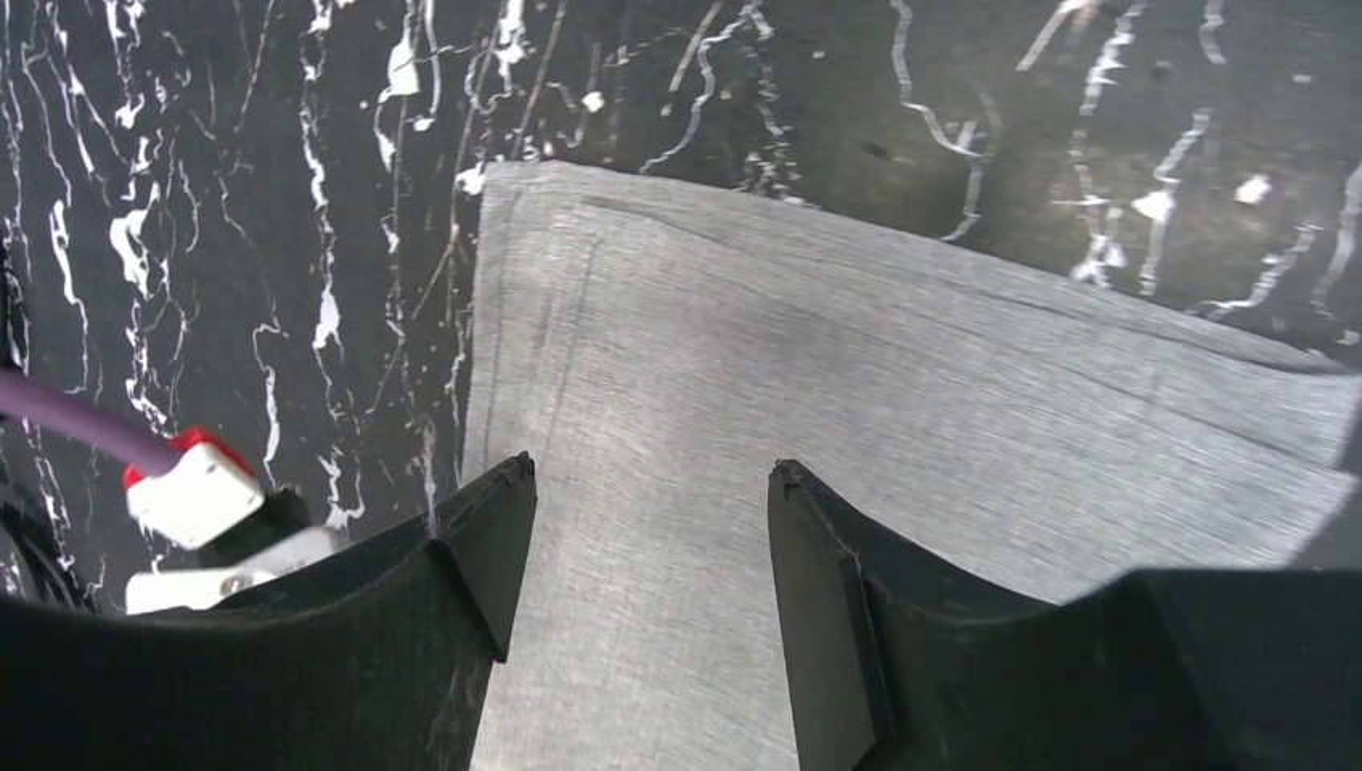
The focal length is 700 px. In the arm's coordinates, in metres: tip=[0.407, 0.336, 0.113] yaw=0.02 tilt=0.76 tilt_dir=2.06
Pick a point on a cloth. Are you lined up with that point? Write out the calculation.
Cloth: pixel (1070, 432)
Where the gripper would land if lowered vertically: (763, 390)
Error right in the picture: about 0.092 m
Error up in the picture: about -0.007 m
Picture right, in the arm's axes = (cos(yaw), sin(yaw)) = (cos(0.02), sin(0.02)) = (1.000, 0.020)
Picture up, in the arm's axes = (-sin(yaw), cos(yaw)) = (-0.020, 1.000)
Move = error right * picture right + error up * picture up = 0.092 * (1.000, 0.020) + (-0.007) * (-0.020, 1.000) = (0.092, -0.005) m
Goal = tip + move = (0.407, 0.336) + (0.092, -0.005) = (0.499, 0.331) m
Distance to move = sqrt(0.092^2 + (-0.005)^2) = 0.092 m
Lined up (within 0.02 m)? 0.092 >= 0.02, so no
